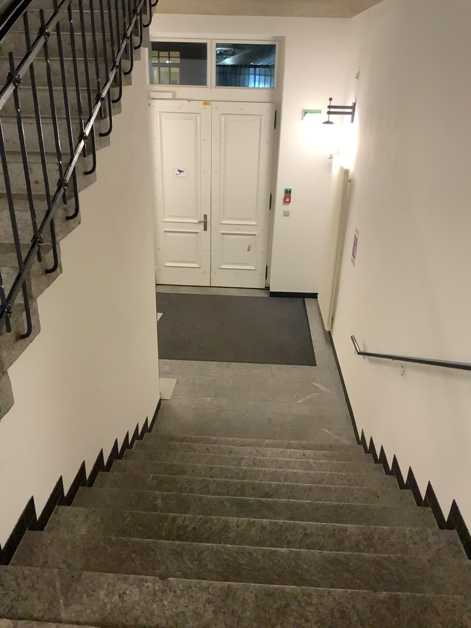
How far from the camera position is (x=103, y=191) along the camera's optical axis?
3.03 meters

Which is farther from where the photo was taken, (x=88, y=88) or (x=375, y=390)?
(x=375, y=390)

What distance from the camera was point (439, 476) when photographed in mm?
2725

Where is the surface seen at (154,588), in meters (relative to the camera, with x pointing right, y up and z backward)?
(-0.28, -0.98, -1.82)

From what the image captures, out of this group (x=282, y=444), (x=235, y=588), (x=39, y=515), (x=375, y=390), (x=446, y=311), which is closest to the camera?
(x=235, y=588)

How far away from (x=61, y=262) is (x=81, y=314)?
0.40 meters

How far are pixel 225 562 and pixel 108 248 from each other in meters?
1.94

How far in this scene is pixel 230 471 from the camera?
11.4ft

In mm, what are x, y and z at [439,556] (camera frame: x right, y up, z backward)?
(881, -1075, -2242)

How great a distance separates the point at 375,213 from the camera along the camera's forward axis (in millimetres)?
4371

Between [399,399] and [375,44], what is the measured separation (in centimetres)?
313

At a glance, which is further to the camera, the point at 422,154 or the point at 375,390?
the point at 375,390

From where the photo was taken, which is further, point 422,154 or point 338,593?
point 422,154

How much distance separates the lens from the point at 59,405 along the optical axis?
8.22 ft

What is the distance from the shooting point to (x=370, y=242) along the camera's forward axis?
14.8ft

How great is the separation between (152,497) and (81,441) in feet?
1.67

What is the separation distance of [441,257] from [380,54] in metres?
2.41

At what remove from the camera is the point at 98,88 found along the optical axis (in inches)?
97.6

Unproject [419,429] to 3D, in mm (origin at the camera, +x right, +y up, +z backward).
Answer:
(1073, -709, -3020)

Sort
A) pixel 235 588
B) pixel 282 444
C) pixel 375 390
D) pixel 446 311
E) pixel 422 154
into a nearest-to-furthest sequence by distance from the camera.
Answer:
pixel 235 588 < pixel 446 311 < pixel 422 154 < pixel 375 390 < pixel 282 444

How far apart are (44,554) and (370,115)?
4275 mm

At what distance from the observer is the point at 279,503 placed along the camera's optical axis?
2887 mm

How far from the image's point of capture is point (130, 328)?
3891 millimetres
